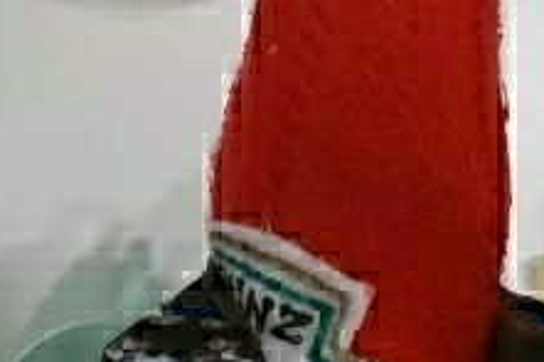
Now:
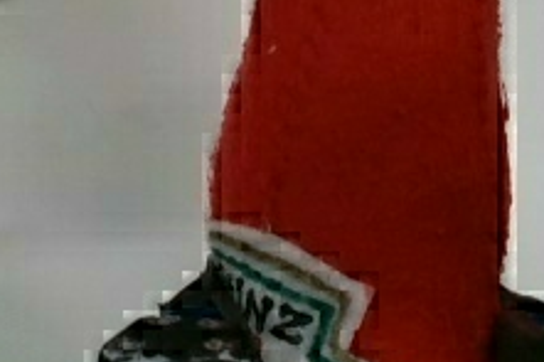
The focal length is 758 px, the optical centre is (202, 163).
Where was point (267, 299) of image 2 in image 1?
moved
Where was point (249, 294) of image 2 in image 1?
moved
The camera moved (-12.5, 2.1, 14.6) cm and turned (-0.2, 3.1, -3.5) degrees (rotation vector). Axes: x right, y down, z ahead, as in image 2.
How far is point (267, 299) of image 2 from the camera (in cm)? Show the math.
In image 1: it moved, so can't triangulate
Estimated depth ~ 13.7 cm
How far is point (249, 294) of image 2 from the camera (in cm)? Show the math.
In image 1: it moved, so can't triangulate
Estimated depth ~ 13.9 cm
